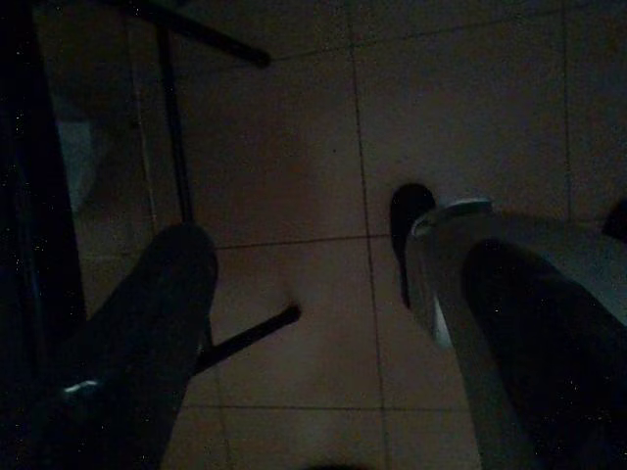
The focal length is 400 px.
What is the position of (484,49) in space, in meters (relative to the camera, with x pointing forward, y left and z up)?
(0.566, -0.239, 0.263)

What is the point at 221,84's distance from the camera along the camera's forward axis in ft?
2.113

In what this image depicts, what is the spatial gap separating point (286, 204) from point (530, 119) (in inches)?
15.01

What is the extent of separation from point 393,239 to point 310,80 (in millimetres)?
277

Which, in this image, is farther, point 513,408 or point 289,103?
point 289,103

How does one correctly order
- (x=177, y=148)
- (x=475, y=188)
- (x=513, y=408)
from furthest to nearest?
(x=475, y=188) > (x=177, y=148) > (x=513, y=408)

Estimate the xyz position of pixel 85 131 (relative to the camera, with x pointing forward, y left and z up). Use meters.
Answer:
(0.615, 0.357, 0.158)

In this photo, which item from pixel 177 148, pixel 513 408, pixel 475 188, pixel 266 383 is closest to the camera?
pixel 513 408

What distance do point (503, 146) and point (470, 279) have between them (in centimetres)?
54.8

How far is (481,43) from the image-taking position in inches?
22.28

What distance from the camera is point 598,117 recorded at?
21.67 inches

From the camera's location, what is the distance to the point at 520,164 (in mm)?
577

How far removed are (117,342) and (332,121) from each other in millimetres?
593

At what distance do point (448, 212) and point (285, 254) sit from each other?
0.377 m

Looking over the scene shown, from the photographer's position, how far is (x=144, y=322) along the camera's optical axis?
0.065m

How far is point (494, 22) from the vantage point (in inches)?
22.03

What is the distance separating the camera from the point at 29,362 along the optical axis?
276 millimetres

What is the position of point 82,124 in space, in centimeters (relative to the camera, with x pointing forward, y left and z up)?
(61.0, 35.9, 16.7)

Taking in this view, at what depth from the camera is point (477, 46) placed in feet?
1.861

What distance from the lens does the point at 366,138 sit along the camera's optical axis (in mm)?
613

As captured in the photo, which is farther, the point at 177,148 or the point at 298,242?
the point at 298,242

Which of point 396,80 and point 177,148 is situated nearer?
point 177,148

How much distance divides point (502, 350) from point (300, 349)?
0.620 metres
